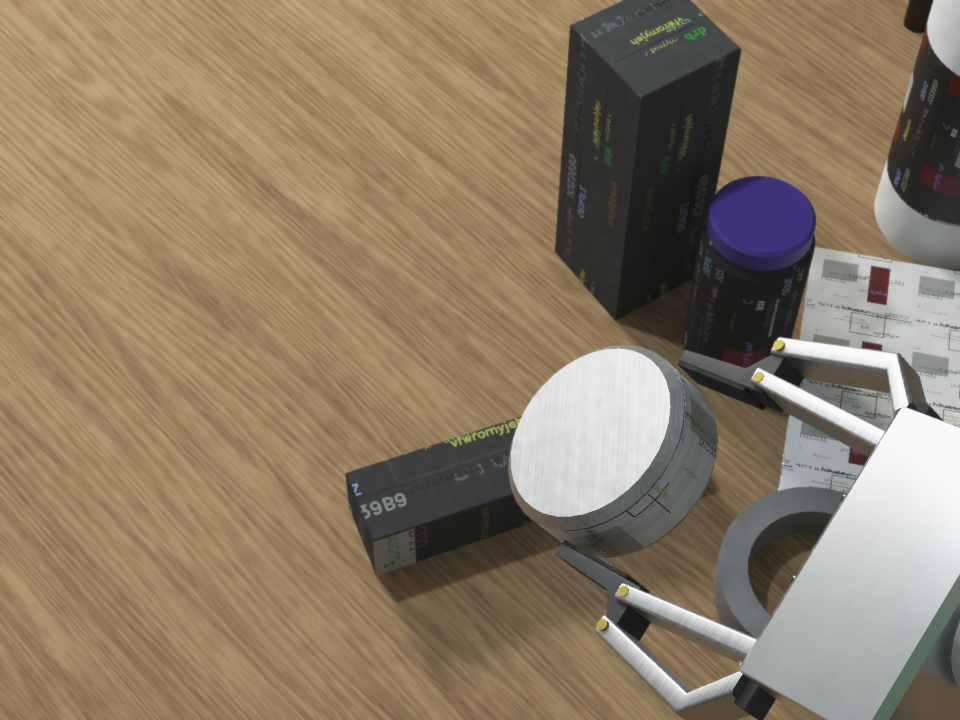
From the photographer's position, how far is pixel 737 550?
940 millimetres

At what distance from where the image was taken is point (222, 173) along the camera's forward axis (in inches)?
44.24

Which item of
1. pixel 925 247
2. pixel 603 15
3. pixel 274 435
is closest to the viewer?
pixel 603 15

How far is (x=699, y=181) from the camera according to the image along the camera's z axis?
3.264 feet

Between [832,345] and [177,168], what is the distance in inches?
22.71

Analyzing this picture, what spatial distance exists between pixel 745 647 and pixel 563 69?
63.4 cm

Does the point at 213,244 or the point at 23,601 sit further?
the point at 213,244

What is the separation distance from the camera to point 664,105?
0.917 meters

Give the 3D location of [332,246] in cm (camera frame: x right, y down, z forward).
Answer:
(-9.2, -7.1, 109.0)

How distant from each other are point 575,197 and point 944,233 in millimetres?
228

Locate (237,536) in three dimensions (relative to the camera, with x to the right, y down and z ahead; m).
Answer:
(-0.135, 0.098, 0.970)

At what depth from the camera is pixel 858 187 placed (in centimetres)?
112.1

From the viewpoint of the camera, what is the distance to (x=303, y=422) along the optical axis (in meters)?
1.014

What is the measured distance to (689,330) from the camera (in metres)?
1.016

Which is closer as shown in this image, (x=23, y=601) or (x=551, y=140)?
(x=23, y=601)

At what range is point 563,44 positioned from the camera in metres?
1.193

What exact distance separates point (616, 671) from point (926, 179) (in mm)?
350
